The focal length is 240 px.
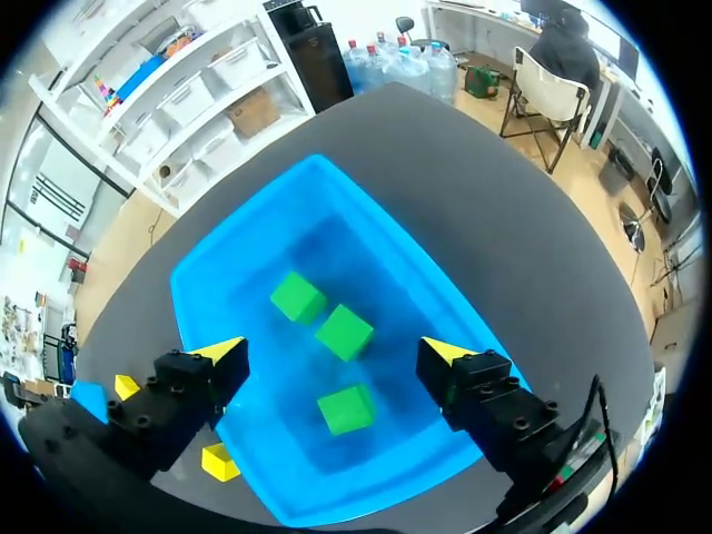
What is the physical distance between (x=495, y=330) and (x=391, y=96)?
13.84 inches

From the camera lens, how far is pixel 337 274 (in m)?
0.20

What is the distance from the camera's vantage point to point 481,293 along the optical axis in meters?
0.17

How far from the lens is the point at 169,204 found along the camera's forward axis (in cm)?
117.8

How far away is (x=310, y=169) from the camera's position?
17.4cm

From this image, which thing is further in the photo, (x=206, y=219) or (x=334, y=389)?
(x=206, y=219)

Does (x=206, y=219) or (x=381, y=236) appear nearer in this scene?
(x=381, y=236)

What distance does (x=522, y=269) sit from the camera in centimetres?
16.3

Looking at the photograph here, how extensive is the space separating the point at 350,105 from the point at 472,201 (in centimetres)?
24.6

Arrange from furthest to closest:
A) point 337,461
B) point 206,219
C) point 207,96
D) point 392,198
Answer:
point 207,96, point 206,219, point 392,198, point 337,461

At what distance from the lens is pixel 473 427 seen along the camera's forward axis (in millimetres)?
54

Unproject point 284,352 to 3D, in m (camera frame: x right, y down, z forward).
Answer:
(-0.050, 0.079, 0.189)

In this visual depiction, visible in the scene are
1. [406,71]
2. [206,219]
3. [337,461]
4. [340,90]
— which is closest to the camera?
[337,461]

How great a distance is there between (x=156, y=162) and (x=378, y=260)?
1362mm

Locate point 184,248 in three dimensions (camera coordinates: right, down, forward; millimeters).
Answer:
(-232, -17, 289)

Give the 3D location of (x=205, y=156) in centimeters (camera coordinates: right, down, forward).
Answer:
(-78.6, -59.7, 108.7)

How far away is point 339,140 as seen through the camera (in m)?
0.28

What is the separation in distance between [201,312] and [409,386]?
187 mm

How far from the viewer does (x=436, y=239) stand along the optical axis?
19.6 centimetres

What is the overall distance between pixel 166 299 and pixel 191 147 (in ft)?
4.35

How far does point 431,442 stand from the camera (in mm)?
131

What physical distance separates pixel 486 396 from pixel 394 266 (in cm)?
13.4

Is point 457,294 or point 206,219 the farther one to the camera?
point 206,219
